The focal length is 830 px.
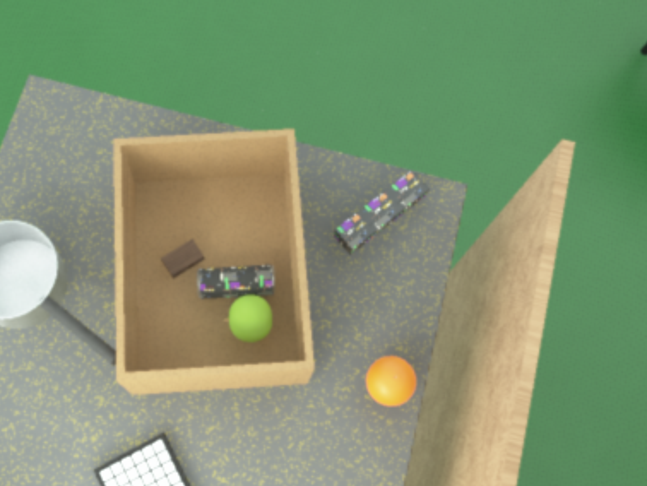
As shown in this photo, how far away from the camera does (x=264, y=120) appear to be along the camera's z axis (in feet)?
7.921

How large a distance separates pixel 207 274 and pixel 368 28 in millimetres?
1363

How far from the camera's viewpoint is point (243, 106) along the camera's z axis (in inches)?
95.37

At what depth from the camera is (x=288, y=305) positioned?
1.463 m

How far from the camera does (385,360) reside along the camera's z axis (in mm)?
1389

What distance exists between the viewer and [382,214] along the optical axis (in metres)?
1.493

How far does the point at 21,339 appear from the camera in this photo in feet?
4.623

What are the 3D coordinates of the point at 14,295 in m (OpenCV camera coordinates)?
(-0.544, 0.092, 1.427)

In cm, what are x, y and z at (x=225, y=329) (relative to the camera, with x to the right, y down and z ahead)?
(-17.2, 15.1, 144.1)

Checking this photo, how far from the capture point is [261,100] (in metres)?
2.433

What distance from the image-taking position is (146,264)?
1.465 metres

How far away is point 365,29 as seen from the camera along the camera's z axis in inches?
99.62

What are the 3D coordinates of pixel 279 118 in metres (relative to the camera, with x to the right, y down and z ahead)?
(-0.128, -0.362, 2.420)
